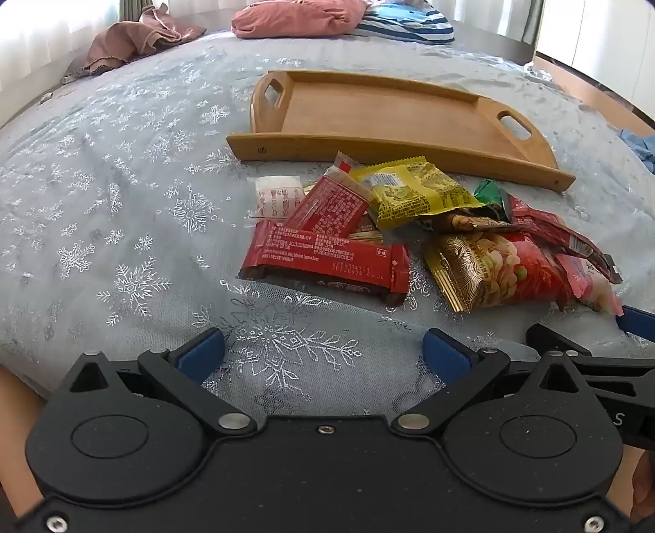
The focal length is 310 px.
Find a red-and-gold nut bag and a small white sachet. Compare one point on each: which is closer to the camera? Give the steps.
Red-and-gold nut bag: pixel (491, 262), depth ≈ 14.3 cm
Small white sachet: pixel (276, 195), depth ≈ 19.2 cm
Depths: 14.3 < 19.2
Closer to the camera: red-and-gold nut bag
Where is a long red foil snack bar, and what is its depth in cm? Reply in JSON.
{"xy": [327, 262], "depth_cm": 15.6}
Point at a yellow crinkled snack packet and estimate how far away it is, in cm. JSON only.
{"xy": [417, 192], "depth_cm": 18.9}
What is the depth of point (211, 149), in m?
0.261
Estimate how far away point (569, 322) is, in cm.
14.9
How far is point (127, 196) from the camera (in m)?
0.208
